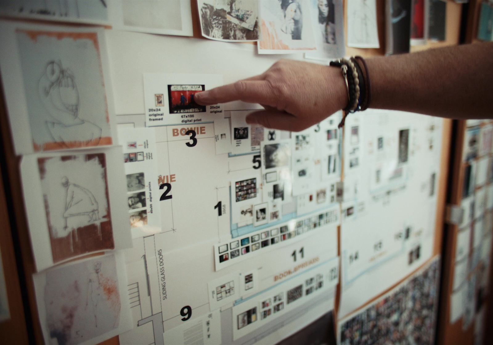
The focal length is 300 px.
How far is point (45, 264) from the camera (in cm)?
27.7
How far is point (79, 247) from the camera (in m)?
0.29
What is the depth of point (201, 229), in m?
0.36
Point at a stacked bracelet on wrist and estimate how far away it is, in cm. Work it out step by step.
Location: (354, 84)
Edges: (352, 57), (357, 111)
Size in pixels = √((357 − 352)² + (111 − 57)²) = 54 px
True size ≈ 6.6 cm
Distance from the camera = focal length × true size ÷ size in pixels = 300 × 6.6 ÷ 54 = 36.7 cm
